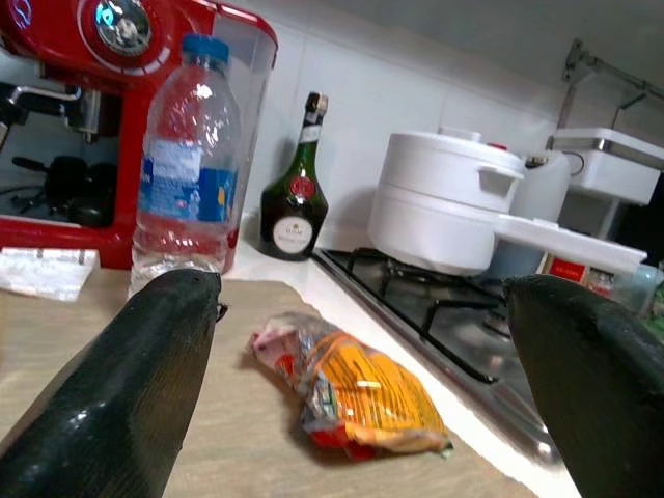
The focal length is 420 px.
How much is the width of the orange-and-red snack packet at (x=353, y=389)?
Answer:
About 0.063 m
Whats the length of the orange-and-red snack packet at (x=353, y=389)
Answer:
About 0.144 m
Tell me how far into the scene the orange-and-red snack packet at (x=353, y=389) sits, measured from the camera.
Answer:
About 0.231 m
